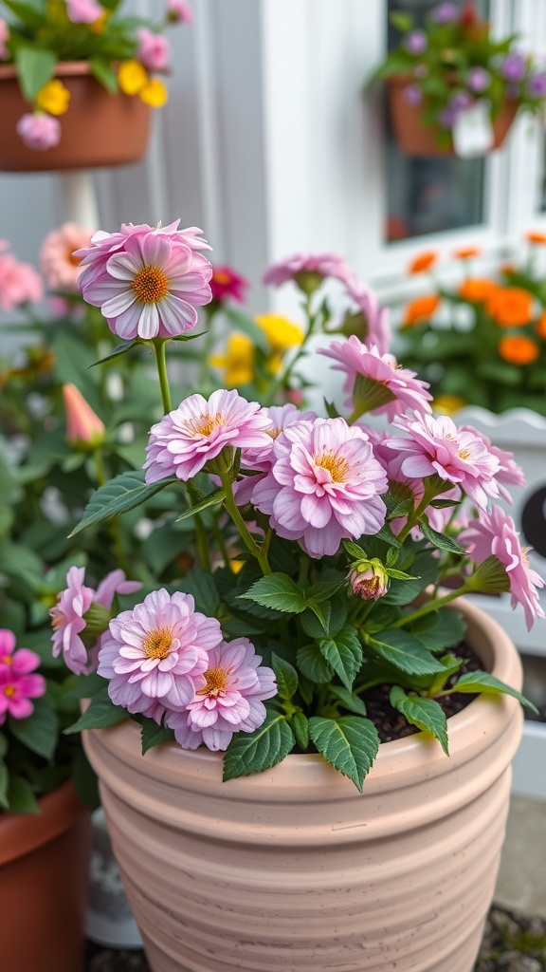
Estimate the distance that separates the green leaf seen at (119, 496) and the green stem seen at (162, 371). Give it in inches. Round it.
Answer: About 4 inches.
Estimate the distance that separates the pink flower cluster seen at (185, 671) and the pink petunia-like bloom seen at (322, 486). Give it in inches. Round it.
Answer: About 6 inches.
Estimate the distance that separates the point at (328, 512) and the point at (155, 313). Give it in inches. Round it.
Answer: About 7 inches.
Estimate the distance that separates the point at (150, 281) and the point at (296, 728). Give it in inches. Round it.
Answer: About 13 inches.
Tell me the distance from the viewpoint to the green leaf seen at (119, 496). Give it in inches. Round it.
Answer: It's 37 inches away.
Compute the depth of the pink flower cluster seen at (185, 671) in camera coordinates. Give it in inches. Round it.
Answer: It's 36 inches away.
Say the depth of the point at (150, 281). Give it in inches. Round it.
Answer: About 35 inches.
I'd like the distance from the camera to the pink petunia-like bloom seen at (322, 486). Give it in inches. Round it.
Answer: 35 inches from the camera.
